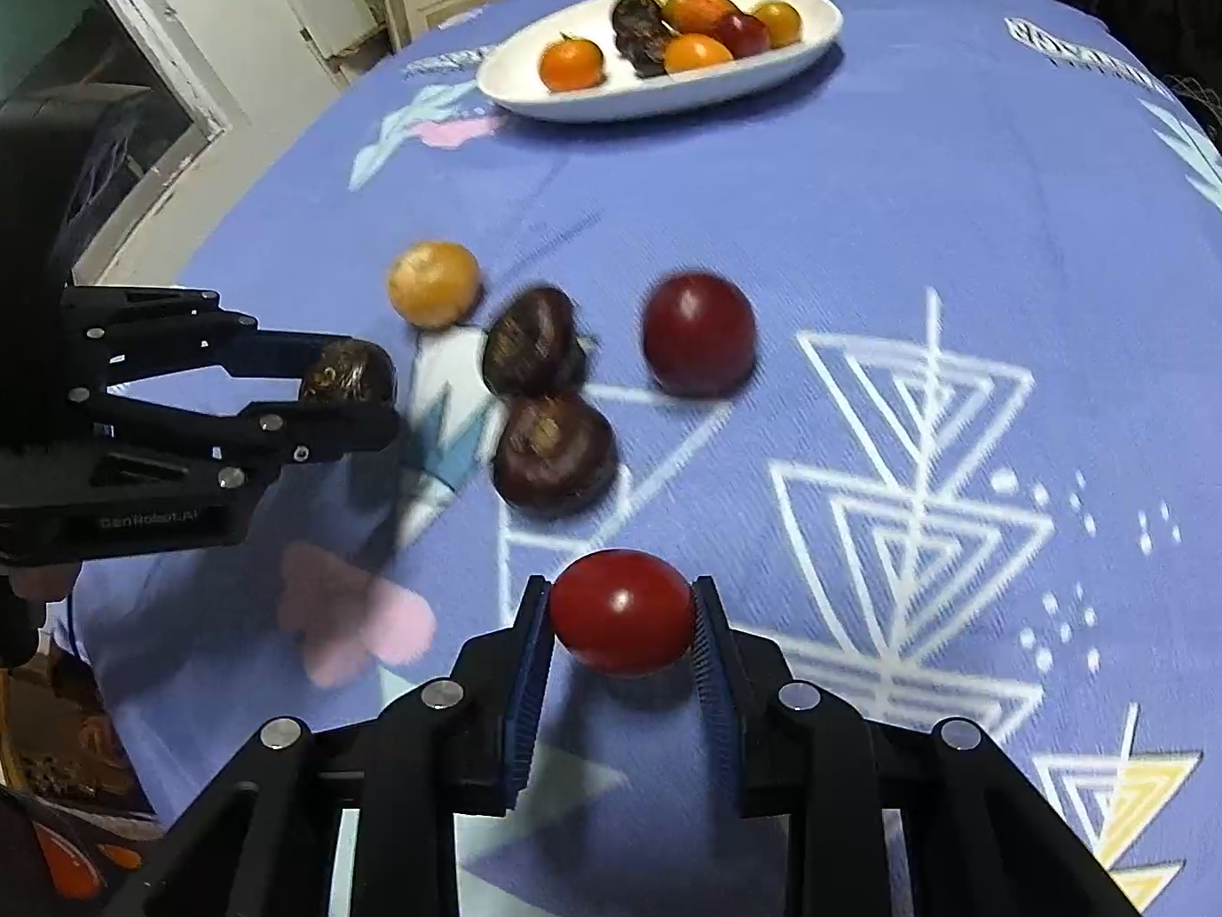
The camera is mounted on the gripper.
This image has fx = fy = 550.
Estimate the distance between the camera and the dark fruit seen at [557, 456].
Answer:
Roughly 16.4 cm
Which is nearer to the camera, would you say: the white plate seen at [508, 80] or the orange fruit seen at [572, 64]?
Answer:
The orange fruit
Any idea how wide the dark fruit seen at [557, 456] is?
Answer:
Roughly 3.9 cm
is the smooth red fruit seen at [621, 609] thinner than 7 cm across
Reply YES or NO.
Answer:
YES
